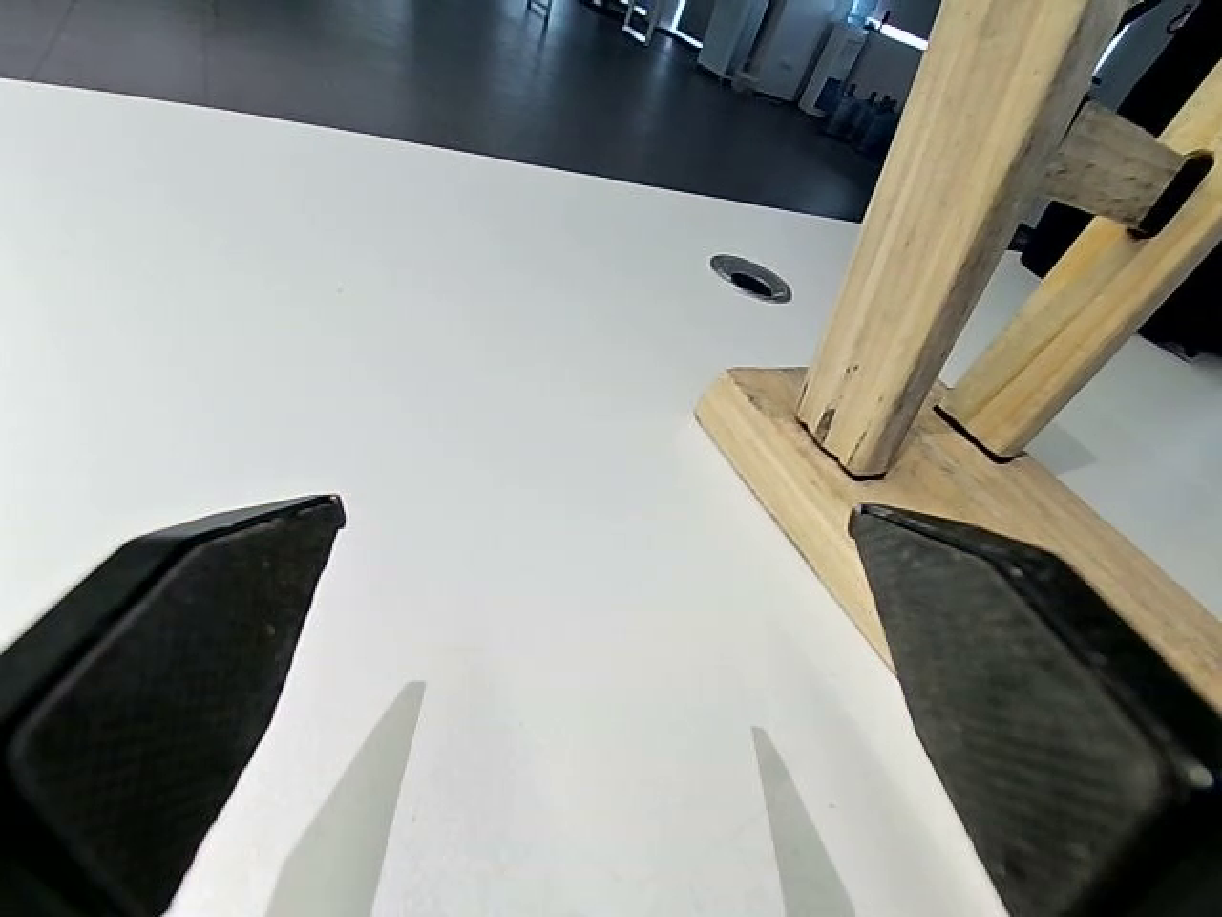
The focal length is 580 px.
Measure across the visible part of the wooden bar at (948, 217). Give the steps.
Real size ~ 4.3 cm
Opposite edges: (878, 183), (1005, 245)
Size in pixels = sqrt((1005 - 878)**2 + (245 - 183)**2) = 141 px
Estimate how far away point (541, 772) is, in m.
0.131
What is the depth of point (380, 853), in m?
0.112
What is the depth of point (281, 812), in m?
0.111
